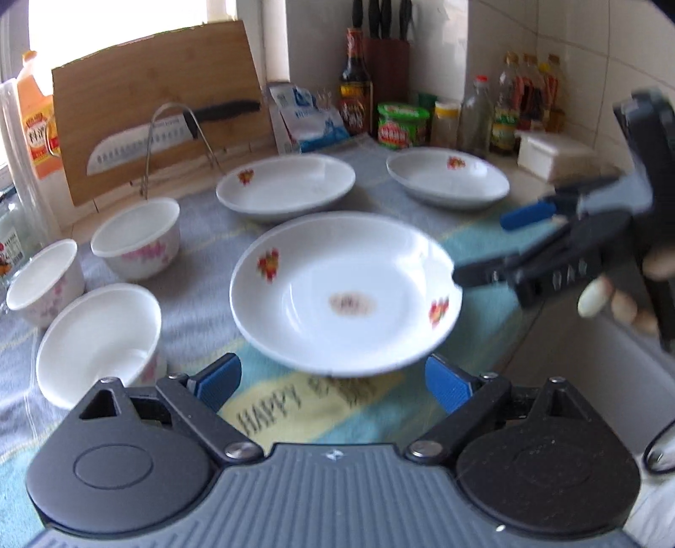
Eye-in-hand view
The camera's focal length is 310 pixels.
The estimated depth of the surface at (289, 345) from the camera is 20.6 cm.
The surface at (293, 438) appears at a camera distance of 17.0 cm.
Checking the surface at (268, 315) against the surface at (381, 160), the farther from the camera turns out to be the surface at (381, 160).
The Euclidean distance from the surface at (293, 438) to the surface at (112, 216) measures 46.4 cm.
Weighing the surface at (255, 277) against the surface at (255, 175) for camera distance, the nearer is the surface at (255, 277).
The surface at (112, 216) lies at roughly 41.7 cm from the camera.
